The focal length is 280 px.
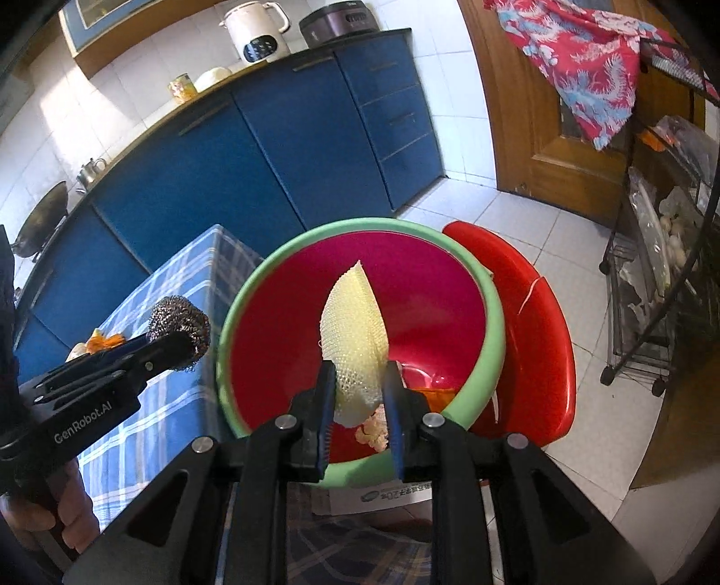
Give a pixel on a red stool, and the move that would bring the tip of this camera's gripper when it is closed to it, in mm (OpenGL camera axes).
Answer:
[540, 332], offset (158, 6, -72)

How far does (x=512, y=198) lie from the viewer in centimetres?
100.6

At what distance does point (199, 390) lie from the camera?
0.618 feet

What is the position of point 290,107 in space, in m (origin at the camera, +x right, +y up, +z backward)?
(-0.201, 0.566, -0.663)

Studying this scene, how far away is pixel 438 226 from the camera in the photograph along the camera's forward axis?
1.049 meters

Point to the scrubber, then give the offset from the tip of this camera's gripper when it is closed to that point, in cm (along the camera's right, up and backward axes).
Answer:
[180, 324], offset (-11.5, 2.0, -2.1)

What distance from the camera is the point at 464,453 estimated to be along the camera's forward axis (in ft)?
0.202

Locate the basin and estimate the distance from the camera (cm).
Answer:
(493, 332), 15.2 cm

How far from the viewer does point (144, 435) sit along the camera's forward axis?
0.175m

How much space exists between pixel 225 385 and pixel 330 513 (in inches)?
10.37

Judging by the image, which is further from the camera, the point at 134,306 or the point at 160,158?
the point at 160,158

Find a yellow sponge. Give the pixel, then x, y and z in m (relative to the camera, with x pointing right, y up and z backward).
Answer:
(355, 332), at (-0.001, -0.016, -0.127)

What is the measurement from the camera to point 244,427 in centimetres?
17.8

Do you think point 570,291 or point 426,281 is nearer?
point 426,281

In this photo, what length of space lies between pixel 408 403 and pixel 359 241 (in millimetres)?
225

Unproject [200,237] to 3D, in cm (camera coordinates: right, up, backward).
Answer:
(-27.0, 10.4, -41.1)

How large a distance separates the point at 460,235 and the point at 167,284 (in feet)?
1.357

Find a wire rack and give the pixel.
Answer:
(666, 279)

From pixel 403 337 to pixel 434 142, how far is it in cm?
109.9

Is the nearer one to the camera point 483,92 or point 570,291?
point 570,291

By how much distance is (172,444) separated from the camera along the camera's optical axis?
0.161 m

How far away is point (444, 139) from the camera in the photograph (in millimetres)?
1082
